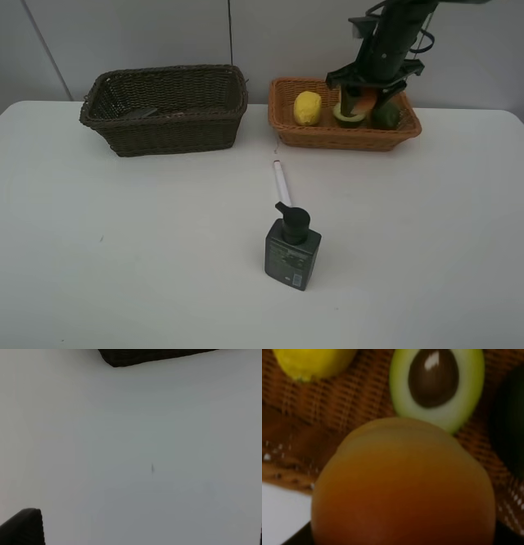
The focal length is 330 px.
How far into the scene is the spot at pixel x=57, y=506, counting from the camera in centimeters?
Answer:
Maybe 37.9 cm.
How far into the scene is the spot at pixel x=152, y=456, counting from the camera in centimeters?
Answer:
Maybe 41.6 cm.
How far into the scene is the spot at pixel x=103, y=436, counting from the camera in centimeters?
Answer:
Maybe 43.7 cm.
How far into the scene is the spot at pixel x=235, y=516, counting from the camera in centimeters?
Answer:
Maybe 36.6 cm.
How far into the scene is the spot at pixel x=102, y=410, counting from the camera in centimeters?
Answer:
Maybe 46.4 cm.
